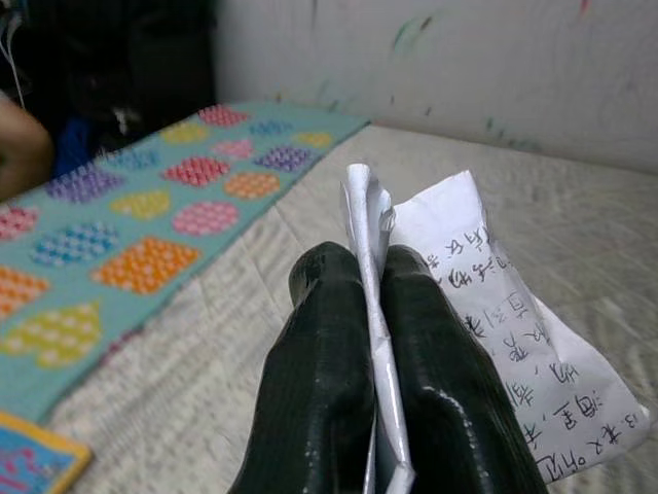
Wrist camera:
### Find the distance between the spot at <19, 303> and the camera.
1. 61.4cm 2. 113.3cm
1.

### Find the distance between the spot at <243, 302> and the camera.
1. 273.7cm 2. 167.8cm 3. 102.8cm 4. 63.0cm
4.

### Find the distance between the spot at <610, 180> and the camera.
1. 844.6cm 2. 421.8cm 3. 105.2cm 4. 210.6cm
3.

### Find the distance between the spot at <275, 171> and the camera.
1. 183.8cm 2. 30.7cm 3. 55.7cm 4. 101.2cm
4.

### Find the distance between the spot at <40, 221> and the camera.
1. 54.9cm 2. 79.6cm
2.

### Find the distance between the spot at <421, 270> and the camera.
1. 4.1cm 2. 8.5cm
2.

### Estimate the distance between the camera and the spot at <277, 178>.
1. 28.4cm 2. 52.8cm 3. 98.3cm 4. 15.2cm
3.

